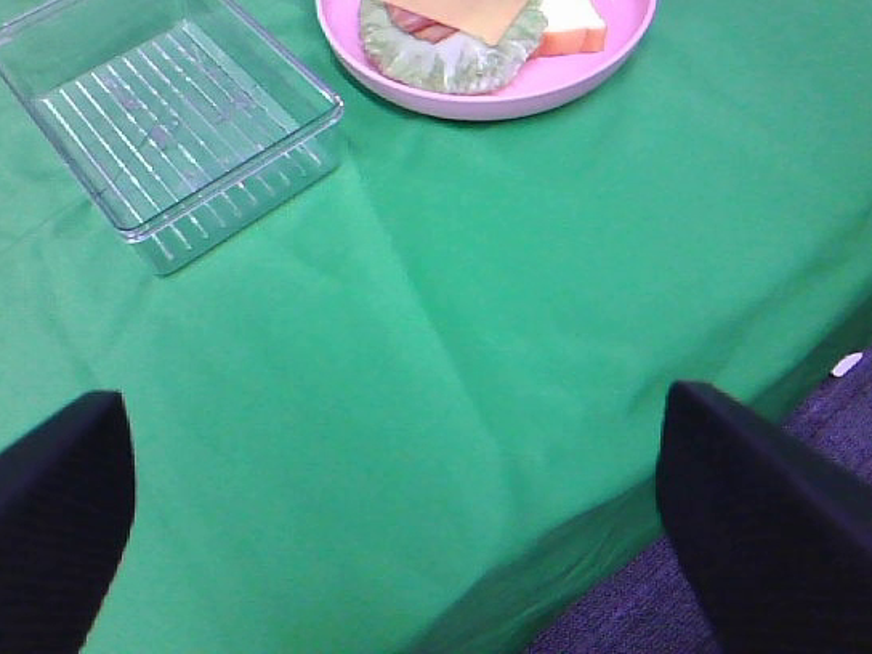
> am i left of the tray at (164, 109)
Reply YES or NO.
NO
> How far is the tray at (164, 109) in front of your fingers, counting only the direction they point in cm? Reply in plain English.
38.3 centimeters or so.
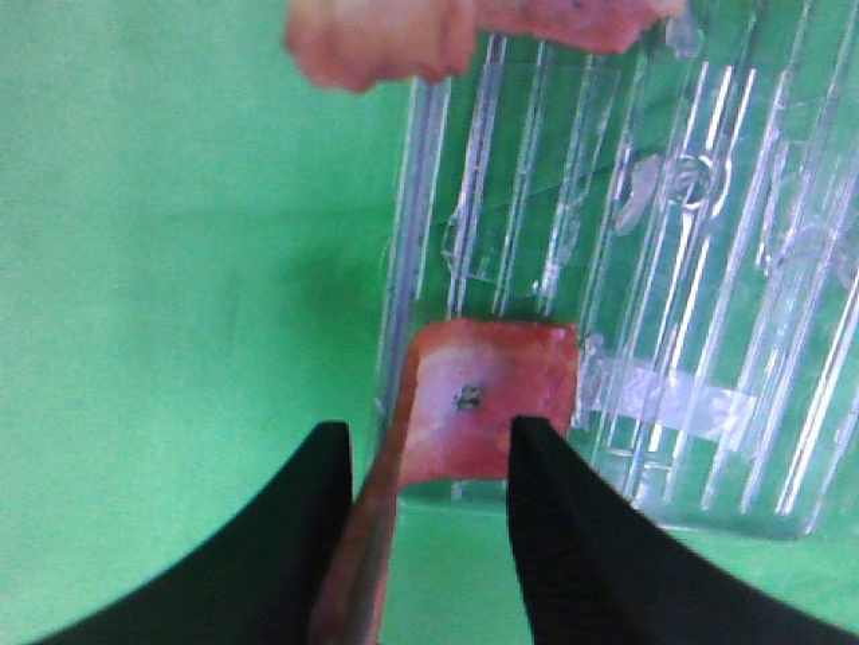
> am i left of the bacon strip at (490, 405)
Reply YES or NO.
YES
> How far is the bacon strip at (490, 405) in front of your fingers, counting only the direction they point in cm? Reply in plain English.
4.1 centimeters or so.
